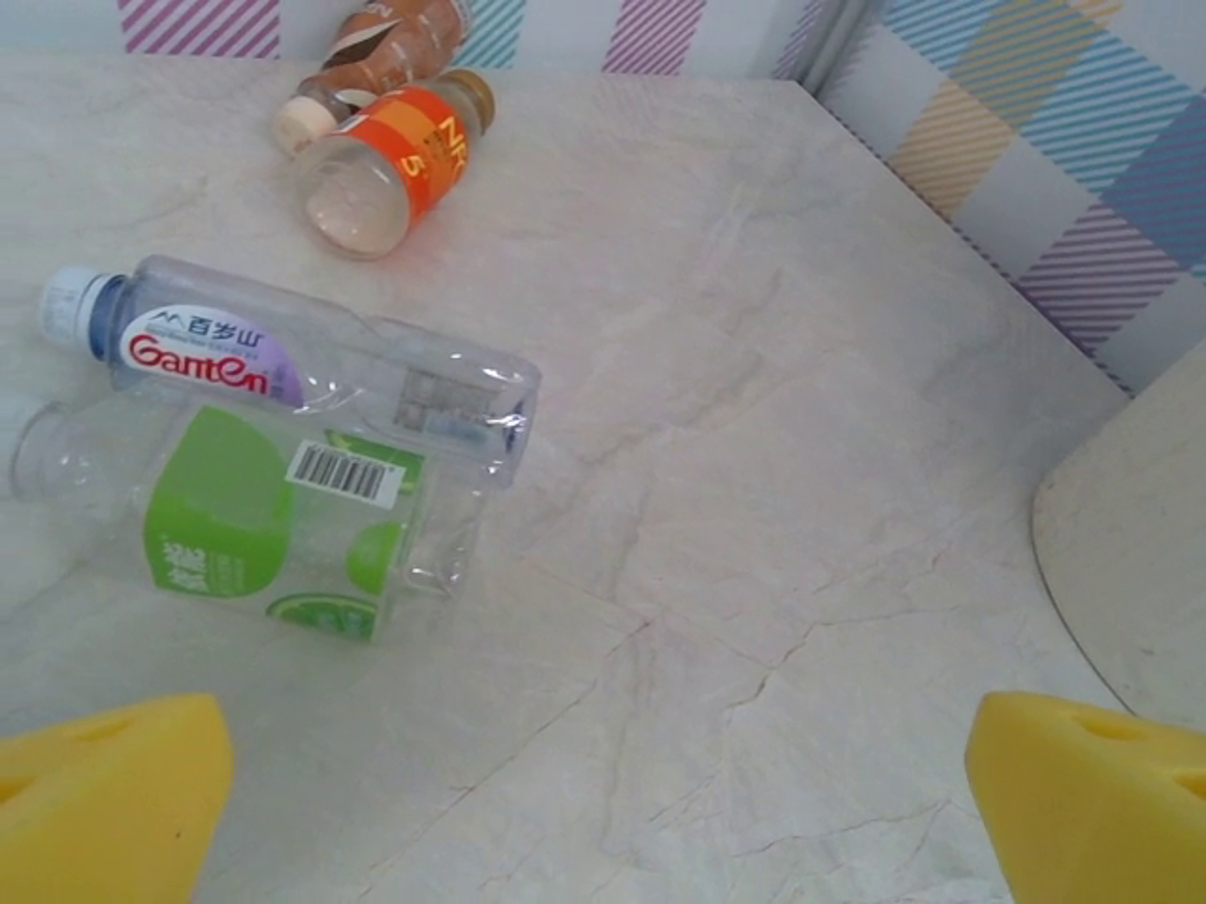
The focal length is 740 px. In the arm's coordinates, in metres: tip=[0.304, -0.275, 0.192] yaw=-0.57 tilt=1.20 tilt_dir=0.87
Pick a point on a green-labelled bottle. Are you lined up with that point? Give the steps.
Green-labelled bottle: pixel (264, 518)
Where the gripper would land if lowered vertically: below the image
Error right in the image ≈ -0.066 m
Error up in the image ≈ 0.097 m
Image right, in the arm's axes = (cos(yaw), sin(yaw)) = (cos(-0.57), sin(-0.57)) = (0.842, -0.540)
Image up, in the arm's axes = (-sin(yaw), cos(yaw)) = (0.540, 0.842)
Move = error right · image right + error up · image up = -0.066 · (0.842, -0.540) + 0.097 · (0.540, 0.842) = (-0.003, 0.117) m
Goal = tip + move = (0.304, -0.275) + (-0.003, 0.117) = (0.301, -0.158) m
Distance to move = √((-0.003)² + 0.117²) = 0.117 m
Lined up (within 0.02 m)? 0.117 ≥ 0.02, so no
